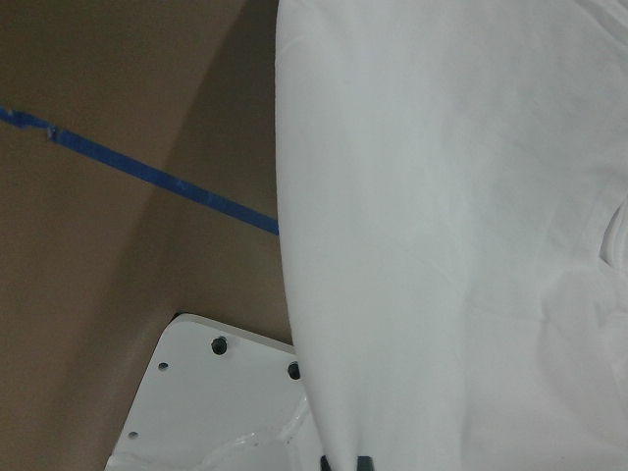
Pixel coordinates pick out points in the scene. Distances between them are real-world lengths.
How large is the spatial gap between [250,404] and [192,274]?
0.350ft

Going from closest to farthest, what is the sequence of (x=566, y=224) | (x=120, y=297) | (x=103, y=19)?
1. (x=103, y=19)
2. (x=120, y=297)
3. (x=566, y=224)

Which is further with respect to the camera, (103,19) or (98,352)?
(98,352)

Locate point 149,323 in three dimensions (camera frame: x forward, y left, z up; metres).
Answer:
(0.317, 0.114, -0.059)

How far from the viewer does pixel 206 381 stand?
32.5 cm

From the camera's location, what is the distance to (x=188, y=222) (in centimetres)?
30.5

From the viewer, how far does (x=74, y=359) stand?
0.31 metres

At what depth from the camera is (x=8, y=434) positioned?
0.32 meters

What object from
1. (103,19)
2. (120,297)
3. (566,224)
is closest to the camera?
(103,19)

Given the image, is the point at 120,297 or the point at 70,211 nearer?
the point at 70,211

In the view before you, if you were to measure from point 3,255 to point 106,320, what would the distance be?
0.07 m

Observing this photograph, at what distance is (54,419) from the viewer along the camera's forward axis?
1.053ft

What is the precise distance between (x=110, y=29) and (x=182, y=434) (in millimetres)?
274

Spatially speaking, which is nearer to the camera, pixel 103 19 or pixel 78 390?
pixel 103 19

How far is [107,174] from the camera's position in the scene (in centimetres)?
28.6

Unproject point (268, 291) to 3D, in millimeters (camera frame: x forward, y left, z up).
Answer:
(330, 33, -39)

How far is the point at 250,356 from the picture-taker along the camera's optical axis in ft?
1.08

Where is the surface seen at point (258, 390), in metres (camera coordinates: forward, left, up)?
(0.335, 0.041, -0.112)

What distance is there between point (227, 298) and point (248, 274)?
2.3 centimetres

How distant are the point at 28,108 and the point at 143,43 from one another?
0.08 m

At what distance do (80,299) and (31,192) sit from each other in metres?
0.07

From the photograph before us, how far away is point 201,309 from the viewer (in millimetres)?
323

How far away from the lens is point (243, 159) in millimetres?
303
